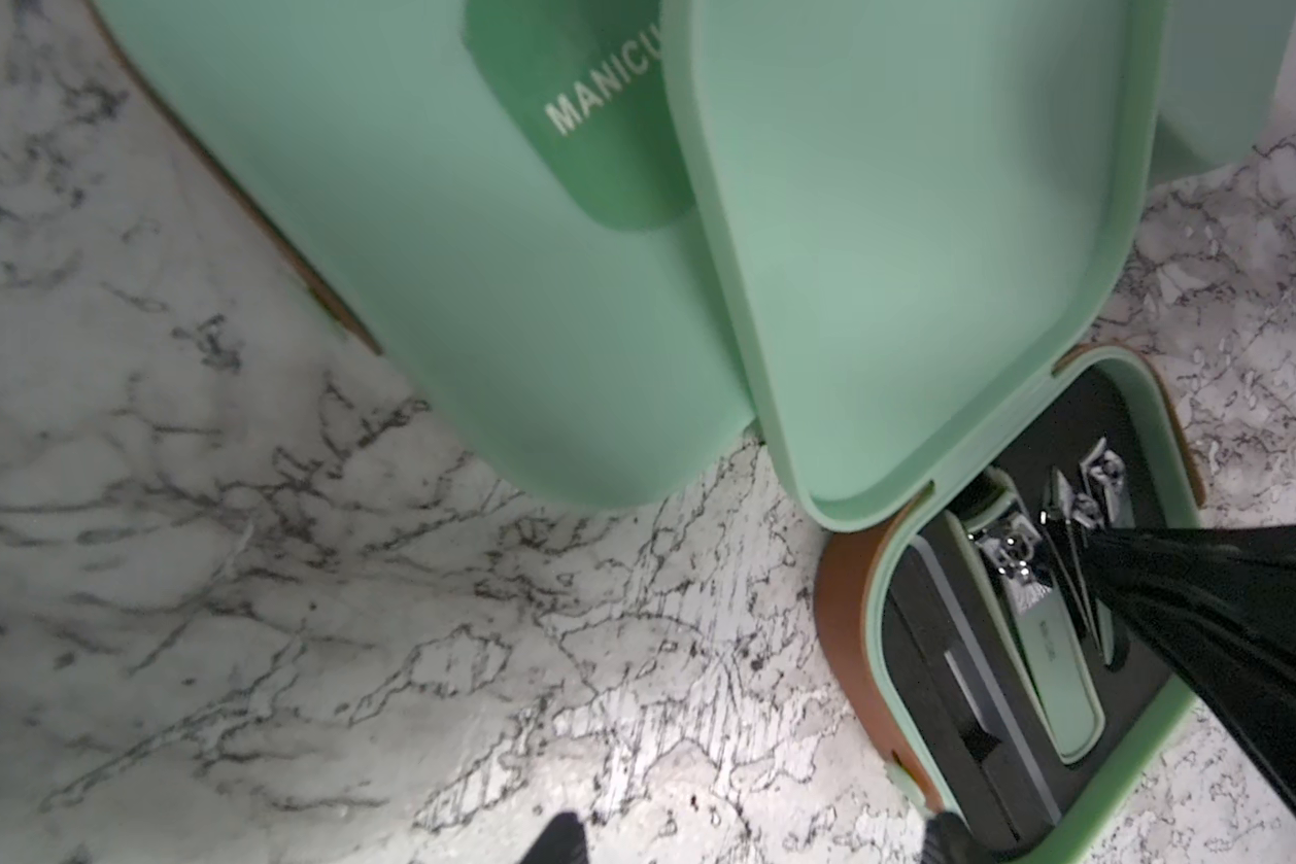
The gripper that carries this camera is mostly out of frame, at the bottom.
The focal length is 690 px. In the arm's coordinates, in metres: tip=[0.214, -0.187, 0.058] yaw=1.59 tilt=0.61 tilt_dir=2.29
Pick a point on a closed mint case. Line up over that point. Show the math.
Closed mint case: pixel (330, 147)
Where the gripper would land: (624, 708)
Error right in the image ≈ -0.045 m
Error up in the image ≈ 0.087 m
Image right, in the arm's axes = (cos(yaw), sin(yaw)) = (cos(1.59), sin(1.59)) = (-0.019, 1.000)
Image up, in the arm's axes = (-sin(yaw), cos(yaw)) = (-1.000, -0.019)
Move = error right · image right + error up · image up = -0.045 · (-0.019, 1.000) + 0.087 · (-1.000, -0.019) = (-0.086, -0.047) m
New position = tip + move = (0.214, -0.187) + (-0.086, -0.047) = (0.128, -0.234) m
Length of the move = √((-0.086)² + (-0.047)²) = 0.098 m
Lined up before moving (within 0.02 m)? 0.098 ≥ 0.02, so no
